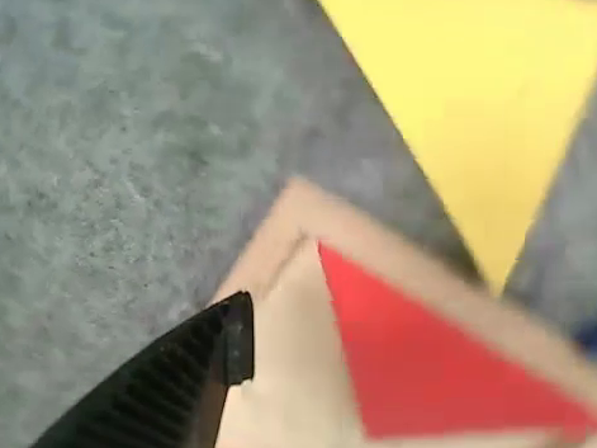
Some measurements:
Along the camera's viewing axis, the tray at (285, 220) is 146 mm out.
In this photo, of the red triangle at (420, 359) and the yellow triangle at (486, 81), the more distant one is the red triangle.
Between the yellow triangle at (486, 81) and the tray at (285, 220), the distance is 58 mm.
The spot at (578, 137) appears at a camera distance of 137 mm.
